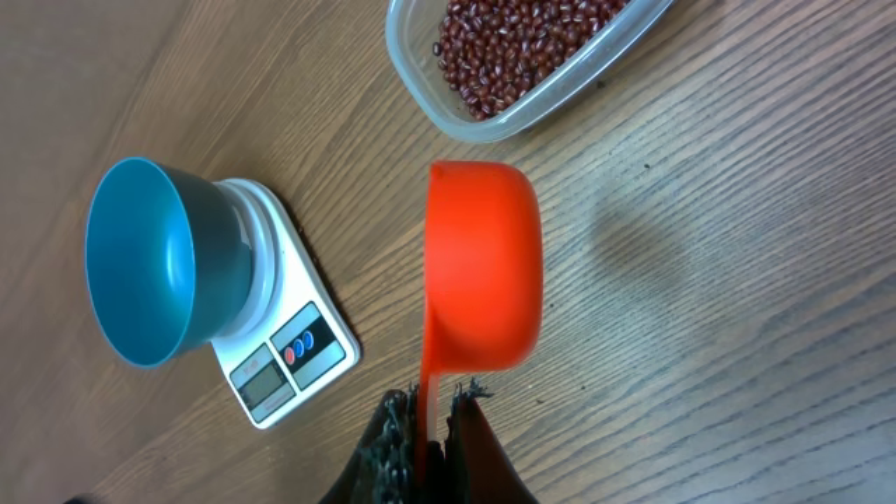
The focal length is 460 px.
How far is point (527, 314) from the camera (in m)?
0.093
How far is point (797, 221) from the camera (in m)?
0.229
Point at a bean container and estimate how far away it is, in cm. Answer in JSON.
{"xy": [422, 32], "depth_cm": 27.3}
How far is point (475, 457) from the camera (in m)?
0.065
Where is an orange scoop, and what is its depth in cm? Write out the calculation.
Position in the image: (483, 221)
Edge pixels: (425, 321), (538, 325)
Span in pixels = √((538 − 425)² + (325 − 321)²) = 113 px
True span ≈ 2.4 cm
Depth = focal length × true span ÷ span in pixels = 460 × 2.4 ÷ 113 = 9.8 cm
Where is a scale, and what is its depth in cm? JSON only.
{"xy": [287, 349], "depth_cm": 39.2}
